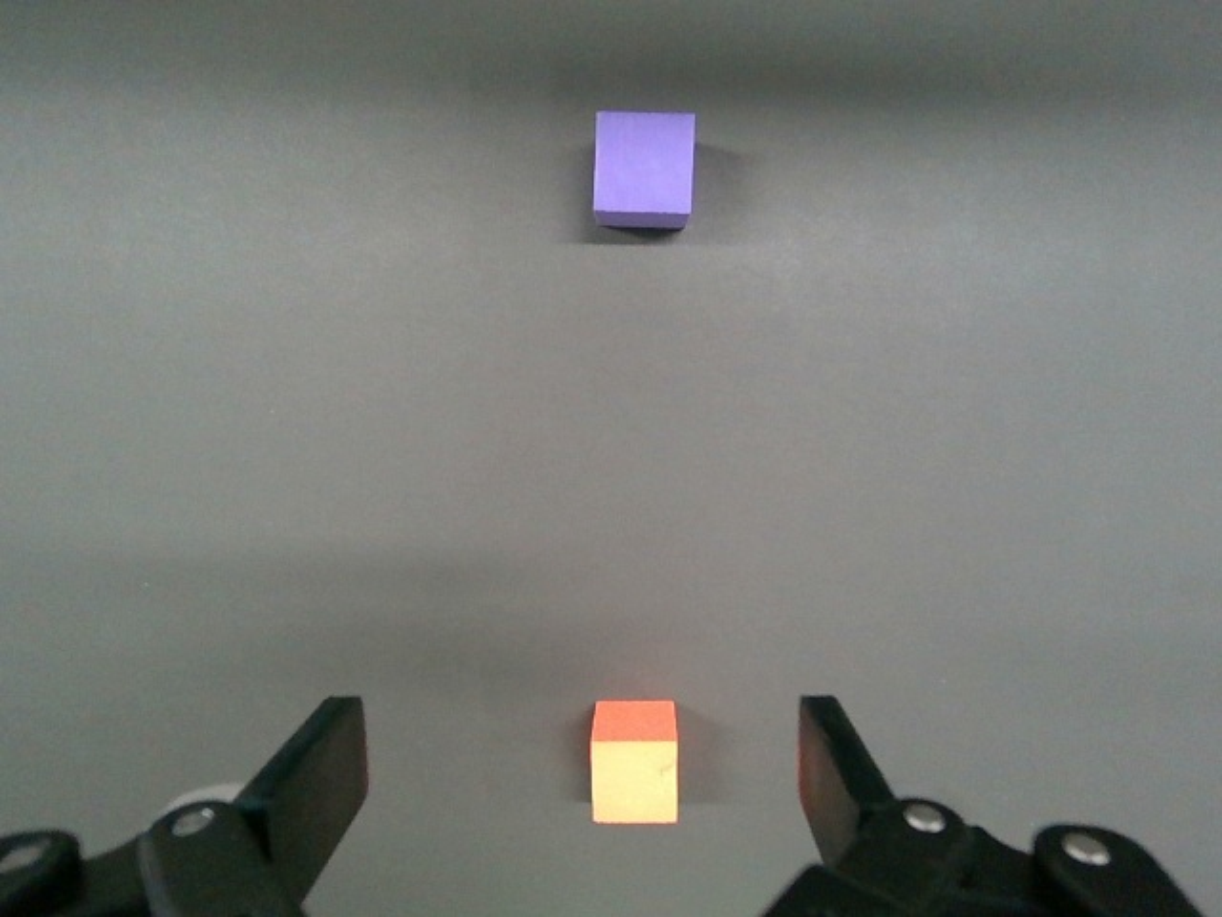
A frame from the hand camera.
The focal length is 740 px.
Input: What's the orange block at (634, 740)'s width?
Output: about 2.4 inches
